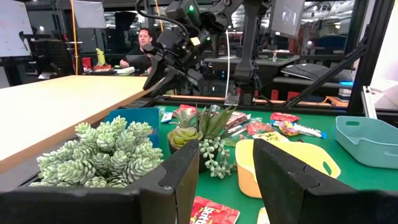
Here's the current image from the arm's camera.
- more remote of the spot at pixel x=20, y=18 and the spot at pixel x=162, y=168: spot at pixel x=20, y=18
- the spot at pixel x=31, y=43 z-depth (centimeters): 209.7
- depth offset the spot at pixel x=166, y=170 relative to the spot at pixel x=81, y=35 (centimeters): -315.6
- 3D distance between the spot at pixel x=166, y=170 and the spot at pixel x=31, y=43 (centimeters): 279.8
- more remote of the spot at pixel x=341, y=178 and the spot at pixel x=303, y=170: spot at pixel x=341, y=178
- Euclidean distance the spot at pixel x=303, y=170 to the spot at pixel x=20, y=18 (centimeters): 400.7
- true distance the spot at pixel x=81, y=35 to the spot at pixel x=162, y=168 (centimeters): 391.4
